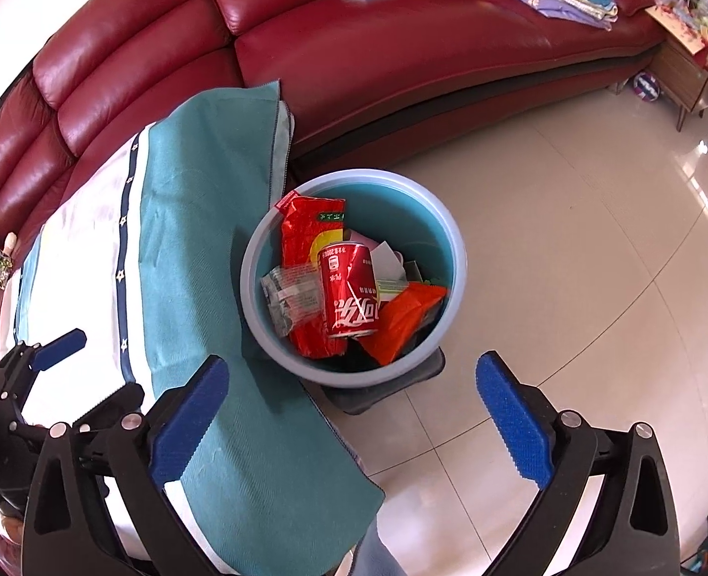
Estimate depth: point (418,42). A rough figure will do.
about 18 inches
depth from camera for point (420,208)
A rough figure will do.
about 13 inches
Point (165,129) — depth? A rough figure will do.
about 15 inches
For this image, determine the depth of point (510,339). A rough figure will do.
about 25 inches
